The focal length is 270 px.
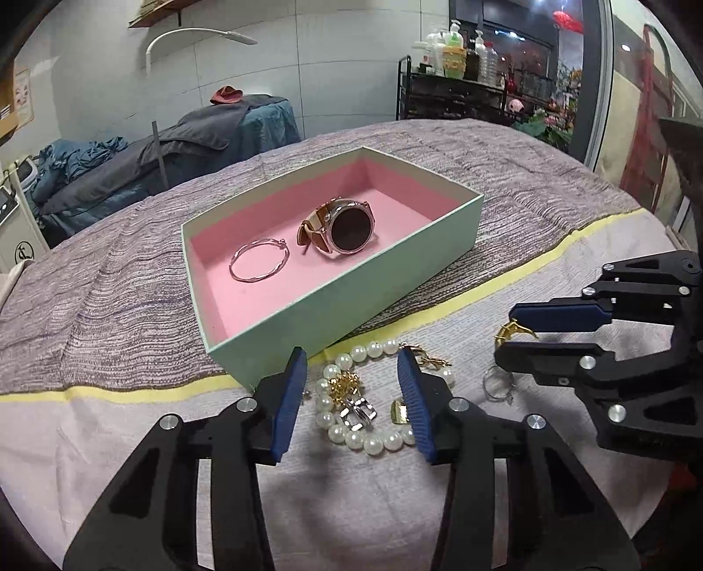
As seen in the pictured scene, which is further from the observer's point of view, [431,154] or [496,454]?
[431,154]

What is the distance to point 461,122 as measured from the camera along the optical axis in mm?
451

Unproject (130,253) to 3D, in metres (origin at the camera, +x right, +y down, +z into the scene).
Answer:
(-0.266, -0.036, 0.244)

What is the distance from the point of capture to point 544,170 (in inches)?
13.84

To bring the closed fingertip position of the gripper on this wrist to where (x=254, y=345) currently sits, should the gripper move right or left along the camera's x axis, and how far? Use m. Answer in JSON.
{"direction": "left", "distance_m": 0.046}

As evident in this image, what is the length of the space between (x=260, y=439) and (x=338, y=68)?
1445mm

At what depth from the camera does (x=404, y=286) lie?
0.17 m

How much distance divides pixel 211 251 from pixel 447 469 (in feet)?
0.79

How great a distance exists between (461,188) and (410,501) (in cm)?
20.0

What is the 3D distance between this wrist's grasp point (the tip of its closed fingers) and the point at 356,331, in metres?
0.04

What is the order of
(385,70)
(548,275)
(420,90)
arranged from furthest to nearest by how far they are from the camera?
1. (385,70)
2. (420,90)
3. (548,275)

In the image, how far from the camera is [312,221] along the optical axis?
0.759ft

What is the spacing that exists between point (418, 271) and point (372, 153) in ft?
0.49

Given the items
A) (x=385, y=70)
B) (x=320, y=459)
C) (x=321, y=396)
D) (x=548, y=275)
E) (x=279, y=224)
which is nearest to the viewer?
(x=320, y=459)

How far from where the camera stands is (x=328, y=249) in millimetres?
209

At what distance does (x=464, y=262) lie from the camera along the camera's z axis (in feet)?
0.64

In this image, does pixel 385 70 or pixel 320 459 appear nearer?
pixel 320 459

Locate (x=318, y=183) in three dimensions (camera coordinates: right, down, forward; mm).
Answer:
(-32, -99, 253)

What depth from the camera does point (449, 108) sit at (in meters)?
0.72

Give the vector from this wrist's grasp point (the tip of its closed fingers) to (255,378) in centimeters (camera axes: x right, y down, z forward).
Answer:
(-5.2, 1.8, 0.5)

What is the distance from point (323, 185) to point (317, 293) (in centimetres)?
16.6

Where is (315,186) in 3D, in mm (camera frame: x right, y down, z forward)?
(-35, -96, 252)

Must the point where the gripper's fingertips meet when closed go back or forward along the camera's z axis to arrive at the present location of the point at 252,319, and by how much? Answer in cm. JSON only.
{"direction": "forward", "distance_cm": 5.0}

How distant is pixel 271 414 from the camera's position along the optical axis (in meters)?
0.07

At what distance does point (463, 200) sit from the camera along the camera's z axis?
187mm

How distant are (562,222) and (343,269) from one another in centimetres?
22.2
